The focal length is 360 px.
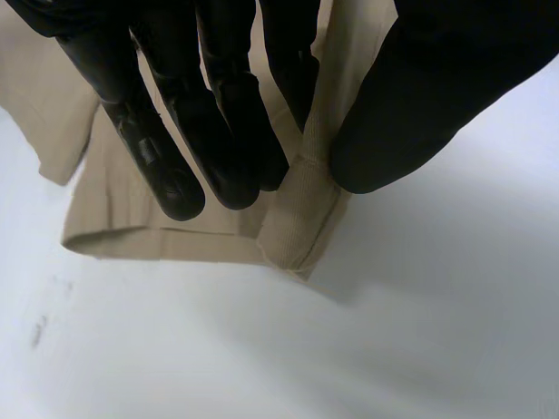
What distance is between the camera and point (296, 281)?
0.218 m

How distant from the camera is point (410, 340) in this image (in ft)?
0.623

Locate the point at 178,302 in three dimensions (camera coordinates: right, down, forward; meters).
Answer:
(-0.069, 0.063, 0.241)

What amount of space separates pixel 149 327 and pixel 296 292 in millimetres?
108

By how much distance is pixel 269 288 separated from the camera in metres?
0.222

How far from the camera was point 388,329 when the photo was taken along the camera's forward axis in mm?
194

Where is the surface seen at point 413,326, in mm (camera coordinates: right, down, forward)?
(72, 63, 191)

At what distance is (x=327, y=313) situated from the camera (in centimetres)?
20.7

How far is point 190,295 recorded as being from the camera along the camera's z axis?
239 millimetres

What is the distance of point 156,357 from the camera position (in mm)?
236

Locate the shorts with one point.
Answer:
(299, 220)

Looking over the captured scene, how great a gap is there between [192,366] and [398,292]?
0.137 meters

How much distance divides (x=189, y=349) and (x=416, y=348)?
14.0cm

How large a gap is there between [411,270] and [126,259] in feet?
0.649

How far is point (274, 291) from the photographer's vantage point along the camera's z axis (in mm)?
221
